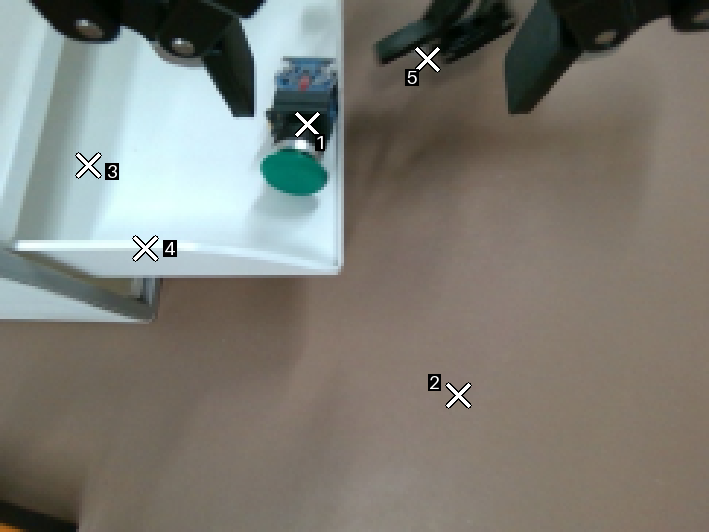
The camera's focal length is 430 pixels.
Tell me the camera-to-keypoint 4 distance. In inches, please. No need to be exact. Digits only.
7
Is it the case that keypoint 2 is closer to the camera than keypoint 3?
No.
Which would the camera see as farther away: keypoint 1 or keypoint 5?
keypoint 5
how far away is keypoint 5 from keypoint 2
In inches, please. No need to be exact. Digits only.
12
